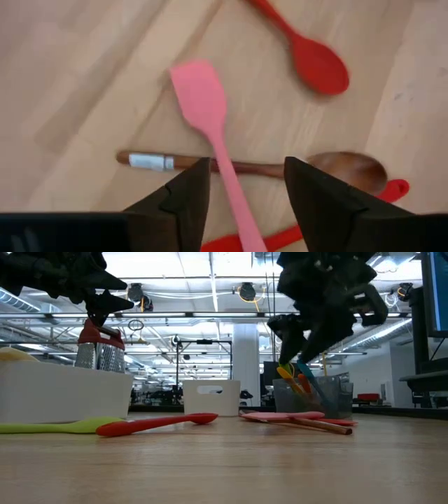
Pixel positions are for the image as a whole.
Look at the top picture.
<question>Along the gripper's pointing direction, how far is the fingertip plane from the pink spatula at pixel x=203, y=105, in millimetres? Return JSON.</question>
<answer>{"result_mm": 94}</answer>
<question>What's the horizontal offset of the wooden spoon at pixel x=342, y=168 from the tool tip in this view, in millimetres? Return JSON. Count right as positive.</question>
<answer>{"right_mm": 89}</answer>
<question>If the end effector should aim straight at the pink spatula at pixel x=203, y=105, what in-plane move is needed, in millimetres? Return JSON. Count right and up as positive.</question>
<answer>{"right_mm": -29, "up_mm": 5}</answer>
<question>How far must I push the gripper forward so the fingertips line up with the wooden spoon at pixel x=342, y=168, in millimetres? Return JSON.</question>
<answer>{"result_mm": 71}</answer>
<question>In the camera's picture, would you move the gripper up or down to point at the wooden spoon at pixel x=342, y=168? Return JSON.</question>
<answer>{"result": "down"}</answer>
